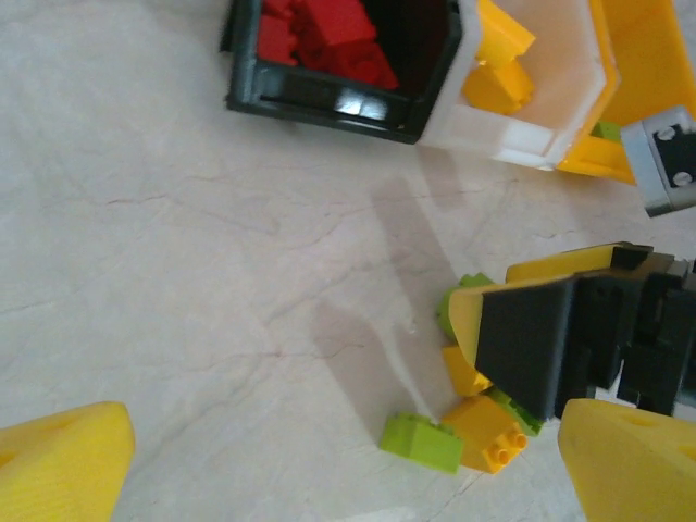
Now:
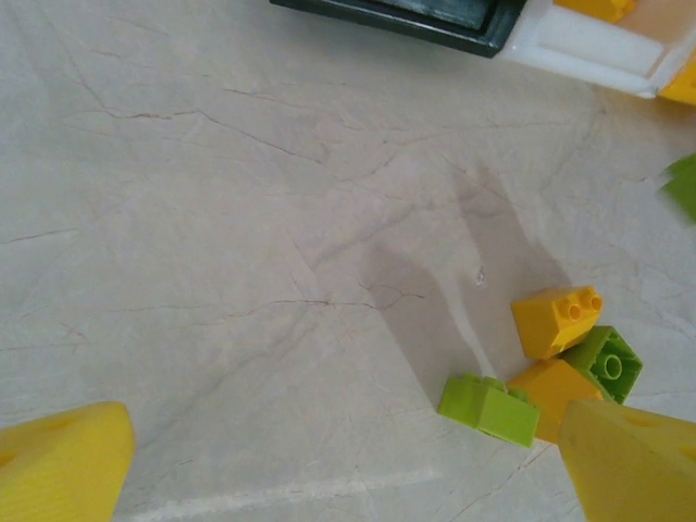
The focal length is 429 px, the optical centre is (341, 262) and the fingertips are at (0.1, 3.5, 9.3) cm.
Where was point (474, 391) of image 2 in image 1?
[406, 428]
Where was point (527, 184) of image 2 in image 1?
[452, 244]
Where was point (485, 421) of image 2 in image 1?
[416, 453]
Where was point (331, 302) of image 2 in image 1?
[282, 354]
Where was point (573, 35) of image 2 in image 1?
[478, 126]
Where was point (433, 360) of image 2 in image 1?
[373, 402]
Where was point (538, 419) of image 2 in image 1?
[463, 449]
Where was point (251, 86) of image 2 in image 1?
[211, 173]
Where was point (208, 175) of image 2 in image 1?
[174, 249]
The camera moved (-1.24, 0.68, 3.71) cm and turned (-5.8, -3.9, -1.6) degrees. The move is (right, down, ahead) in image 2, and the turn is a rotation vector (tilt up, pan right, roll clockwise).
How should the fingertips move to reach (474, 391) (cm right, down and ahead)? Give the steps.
Same point in image 1: (406, 428)
Lens distortion: small
With the camera's turn undone = (406, 428) rotated by (5.8, 3.9, 1.6) degrees = (430, 384)
Shift in x = 430 - 474 = -44 px
Pixels from centre = 430 - 341 = 89 px
Depth = (focal length × move right - pixels from centre × move ahead) / shift = (429 × (-1.24) - 89 × 3.71) / (-44) = (-531.96 - 330.19) / (-44) = -862.15 / (-44) = 19.6 cm
Right of the camera = (x - centre x) × depth / focal length = (474 - 341) × 19.6 / 429 = 6.1 cm
Down from the camera = (y - centre y) × depth / focal length = (391 - 262) × 19.6 / 429 = 5.9 cm
Offset = (right, down, depth) - fingertips = (6.1, 5.9, 19.6) - (0.1, 3.5, 9.3) = (6.0, 2.4, 10.3) cm
Would the fingertips close on that exact spot? no
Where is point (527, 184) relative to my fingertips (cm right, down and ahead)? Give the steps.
Same point in image 1: (452, 244)
Lens distortion: small
With the camera's turn undone = (452, 244) rotated by (5.8, 3.9, 1.6) degrees = (486, 203)
Shift in x = 486 - 527 = -41 px
Pixels from centre = 486 - 341 = 145 px
Depth = (focal length × move right - pixels from centre × move ahead) / shift = (429 × (-1.24) - 145 × 3.71) / (-41) = (-531.96 - 537.95) / (-41) = -1069.91 / (-41) = 26.1 cm
Right of the camera = (x - centre x) × depth / focal length = (527 - 341) × 26.1 / 429 = 11.3 cm
Down from the camera = (y - centre y) × depth / focal length = (184 - 262) × 26.1 / 429 = -4.7 cm
Offset = (right, down, depth) - fingertips = (11.3, -4.7, 26.1) - (0.1, 3.5, 9.3) = (11.2, -8.2, 16.8) cm
Would the fingertips close on that exact spot? no
